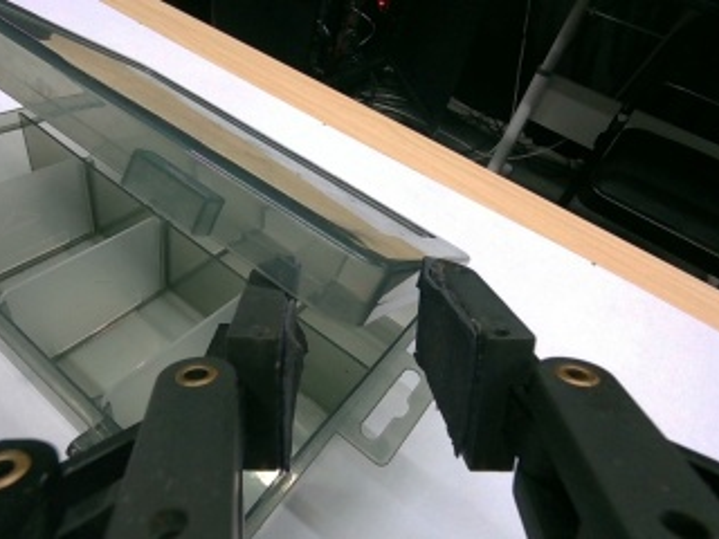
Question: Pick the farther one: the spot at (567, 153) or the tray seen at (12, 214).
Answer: the spot at (567, 153)

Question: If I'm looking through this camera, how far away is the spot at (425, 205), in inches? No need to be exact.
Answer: 12 in

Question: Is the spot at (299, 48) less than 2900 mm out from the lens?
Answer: yes

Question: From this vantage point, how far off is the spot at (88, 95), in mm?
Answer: 86 mm

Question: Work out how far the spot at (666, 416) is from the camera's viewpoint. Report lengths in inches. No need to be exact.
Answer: 9 in

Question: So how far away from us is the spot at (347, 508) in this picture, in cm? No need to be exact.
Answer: 16 cm

